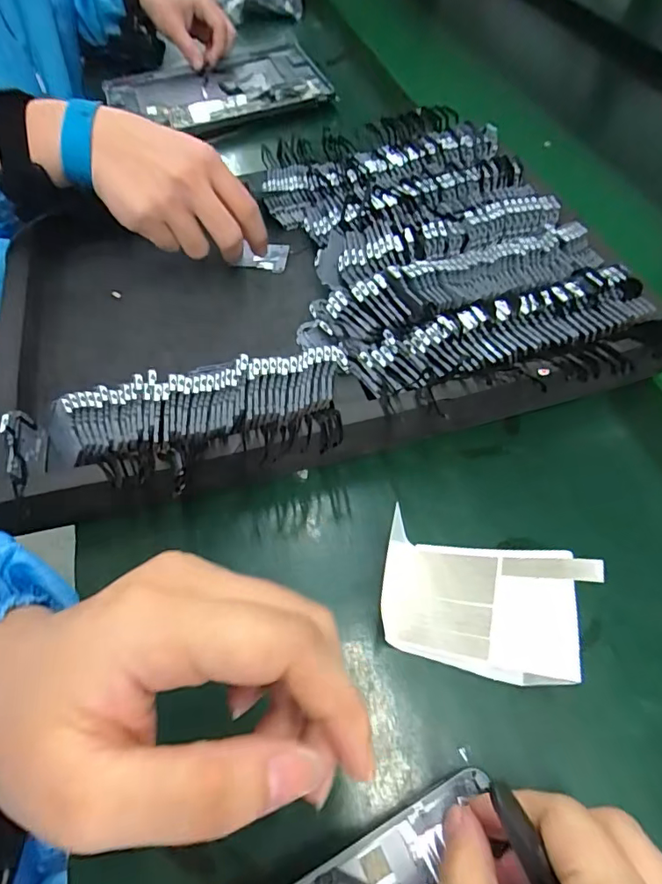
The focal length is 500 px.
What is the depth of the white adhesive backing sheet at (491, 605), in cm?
24.8
